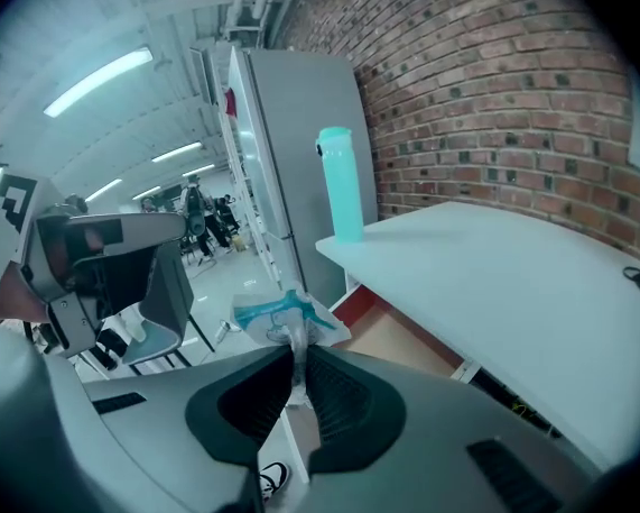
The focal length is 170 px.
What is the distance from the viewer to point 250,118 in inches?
18.96

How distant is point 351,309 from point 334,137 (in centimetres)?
37.7

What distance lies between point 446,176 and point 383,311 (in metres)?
0.568

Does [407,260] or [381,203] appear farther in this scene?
[381,203]

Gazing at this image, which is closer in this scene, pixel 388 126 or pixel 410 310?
pixel 410 310

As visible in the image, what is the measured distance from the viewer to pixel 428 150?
0.566 m

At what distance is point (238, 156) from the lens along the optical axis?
91.3 cm

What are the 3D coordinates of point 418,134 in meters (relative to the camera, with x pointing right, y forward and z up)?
(0.412, 0.567, 0.498)

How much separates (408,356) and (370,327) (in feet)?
0.385

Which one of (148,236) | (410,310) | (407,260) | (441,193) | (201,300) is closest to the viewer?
(148,236)

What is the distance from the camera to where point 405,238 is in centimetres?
33.1

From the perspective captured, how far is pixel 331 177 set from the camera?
308 millimetres

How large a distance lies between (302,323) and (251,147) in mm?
754

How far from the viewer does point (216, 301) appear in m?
1.618

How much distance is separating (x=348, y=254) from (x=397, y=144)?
698 millimetres

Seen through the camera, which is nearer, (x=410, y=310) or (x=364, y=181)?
(x=410, y=310)

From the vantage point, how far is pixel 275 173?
591 mm

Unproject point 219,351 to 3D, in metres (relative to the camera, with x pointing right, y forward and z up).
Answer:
(-0.702, 0.973, -0.676)

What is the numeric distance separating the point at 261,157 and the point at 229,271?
7.068 ft

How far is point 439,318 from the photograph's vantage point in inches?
5.75

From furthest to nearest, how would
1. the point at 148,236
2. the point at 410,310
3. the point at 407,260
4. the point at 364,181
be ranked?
the point at 364,181 → the point at 407,260 → the point at 410,310 → the point at 148,236

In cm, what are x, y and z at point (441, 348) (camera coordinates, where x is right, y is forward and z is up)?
(23.9, 27.1, -17.5)

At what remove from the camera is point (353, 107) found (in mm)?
641
